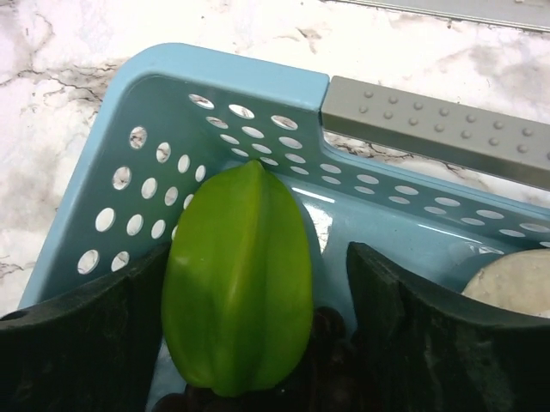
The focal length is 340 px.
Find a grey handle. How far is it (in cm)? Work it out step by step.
Position in the image: (487, 142)
Edges: (433, 158), (447, 102)
Size in the image = √((447 − 433)² + (158 − 102)²) = 58 px
Actual size ≈ 1.4 cm
Depth = focal length × actual size ÷ size in the image = 340 × 1.4 ÷ 58 = 8.2 cm
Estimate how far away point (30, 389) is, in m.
0.061
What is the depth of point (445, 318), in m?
0.066
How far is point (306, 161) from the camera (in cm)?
13.6
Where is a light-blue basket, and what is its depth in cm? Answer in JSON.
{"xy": [187, 112], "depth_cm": 12.4}
